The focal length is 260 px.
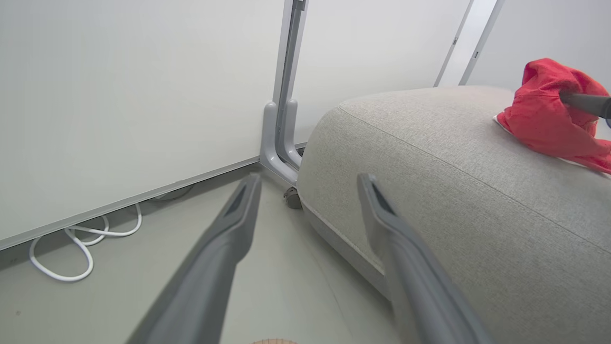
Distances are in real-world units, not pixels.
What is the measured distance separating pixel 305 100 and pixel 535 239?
64.4 centimetres

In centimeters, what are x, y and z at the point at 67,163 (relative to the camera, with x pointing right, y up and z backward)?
(-40.2, 1.5, -43.6)

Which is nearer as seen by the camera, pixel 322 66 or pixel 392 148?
pixel 392 148

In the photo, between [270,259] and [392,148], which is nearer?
[392,148]

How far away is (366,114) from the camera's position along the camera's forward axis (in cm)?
44.8

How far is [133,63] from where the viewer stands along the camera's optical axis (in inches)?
16.90

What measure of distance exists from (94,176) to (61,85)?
170mm

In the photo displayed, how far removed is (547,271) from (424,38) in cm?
108.8

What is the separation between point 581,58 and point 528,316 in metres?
1.226

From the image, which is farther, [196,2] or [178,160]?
[178,160]

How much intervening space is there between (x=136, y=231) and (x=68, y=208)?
138 mm

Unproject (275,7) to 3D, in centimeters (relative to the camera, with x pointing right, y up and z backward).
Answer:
(-6.6, 36.6, -55.7)

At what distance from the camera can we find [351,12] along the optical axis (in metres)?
0.716

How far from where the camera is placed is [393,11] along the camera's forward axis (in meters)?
0.835

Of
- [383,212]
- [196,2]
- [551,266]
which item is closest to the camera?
[383,212]

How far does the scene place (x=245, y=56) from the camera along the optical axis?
1.863 ft

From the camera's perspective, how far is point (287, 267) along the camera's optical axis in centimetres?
56.7

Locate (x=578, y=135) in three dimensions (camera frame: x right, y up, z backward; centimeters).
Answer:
(36.3, 4.9, -31.1)

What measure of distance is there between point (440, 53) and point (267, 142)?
3.526 ft

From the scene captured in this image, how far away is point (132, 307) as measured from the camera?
45.3cm

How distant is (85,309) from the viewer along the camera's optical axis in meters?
0.435

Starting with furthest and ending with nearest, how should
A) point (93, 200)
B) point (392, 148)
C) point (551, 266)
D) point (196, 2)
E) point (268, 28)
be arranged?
point (268, 28) > point (93, 200) > point (196, 2) > point (392, 148) > point (551, 266)

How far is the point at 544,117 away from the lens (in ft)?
1.058
